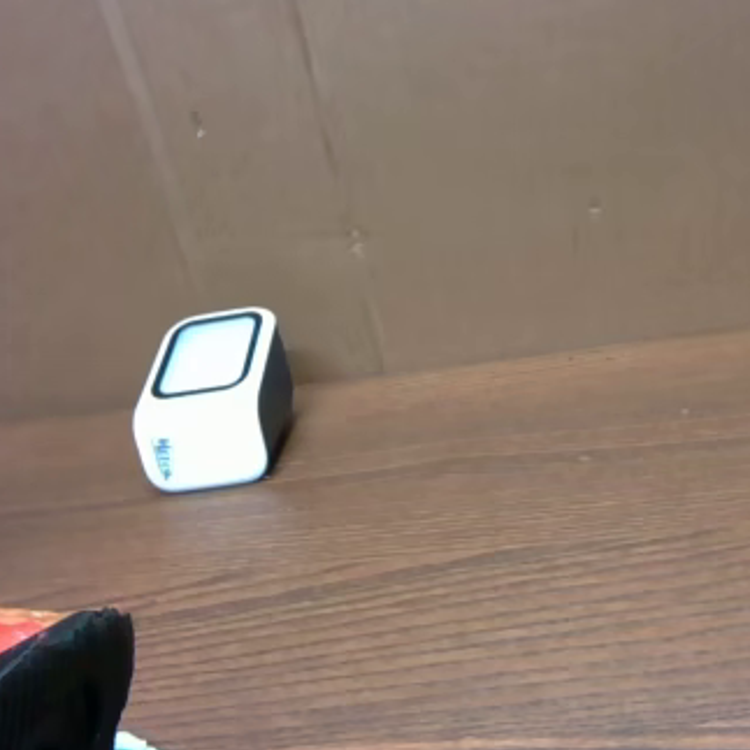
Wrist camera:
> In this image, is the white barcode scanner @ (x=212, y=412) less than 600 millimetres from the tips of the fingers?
yes
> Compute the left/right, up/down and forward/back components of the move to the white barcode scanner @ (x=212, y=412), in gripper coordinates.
left 187 millimetres, down 159 millimetres, forward 376 millimetres
